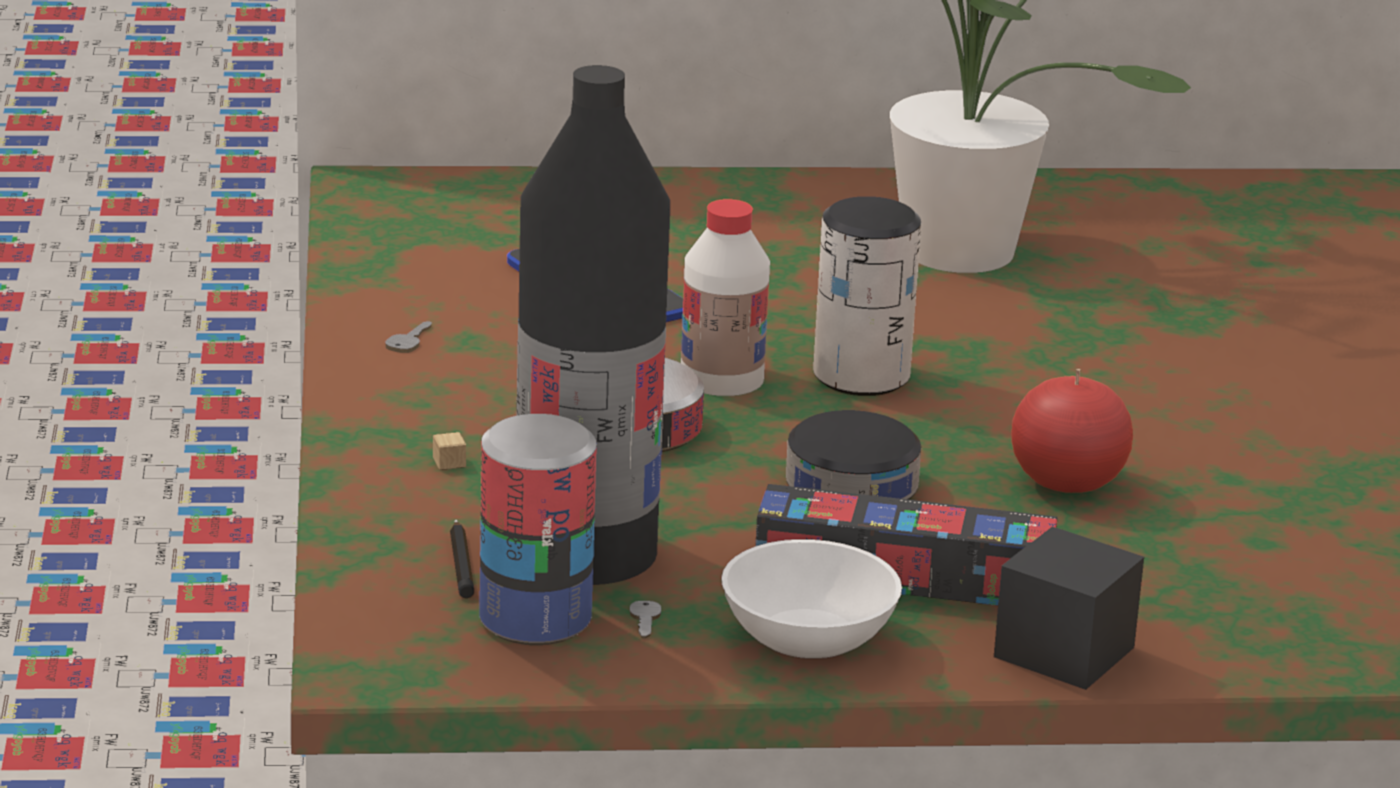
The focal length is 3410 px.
The camera is separated from the bowl located at column 810, row 596 by 2.03 m.
The depth of the key located at column 407, row 340 is 2.35 m.
From the lens, the bottle located at column 726, row 303 is about 2.27 m away.
The depth of the point at column 507, row 534 is 1.96 m.
The pencil located at column 462, row 561 is at a depth of 2.06 m.
In the real scene, the bottle located at column 726, row 303 and the bowl located at column 810, row 596 are separated by 0.30 m, point to point.
In this photo, of the point at column 830, row 575 and the point at column 1267, row 314, the one closer to the camera is the point at column 830, row 575.
